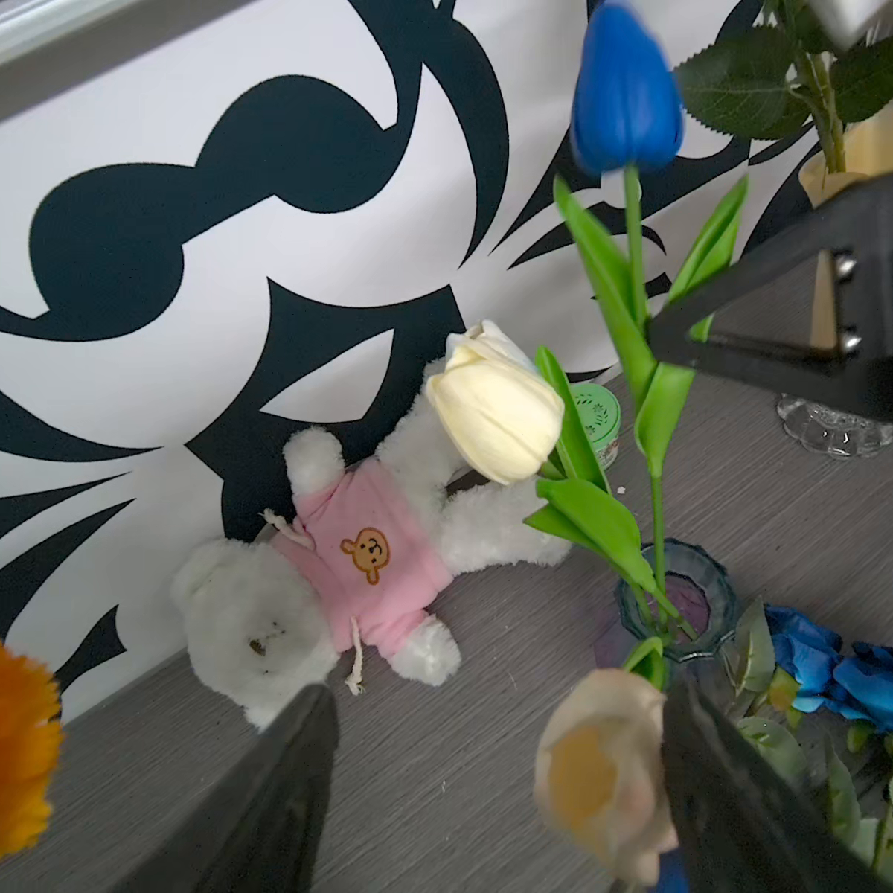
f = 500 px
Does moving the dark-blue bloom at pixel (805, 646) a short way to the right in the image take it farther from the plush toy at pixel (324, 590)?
yes

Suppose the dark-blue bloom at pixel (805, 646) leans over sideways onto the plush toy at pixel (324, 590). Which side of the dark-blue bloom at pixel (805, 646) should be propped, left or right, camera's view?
left

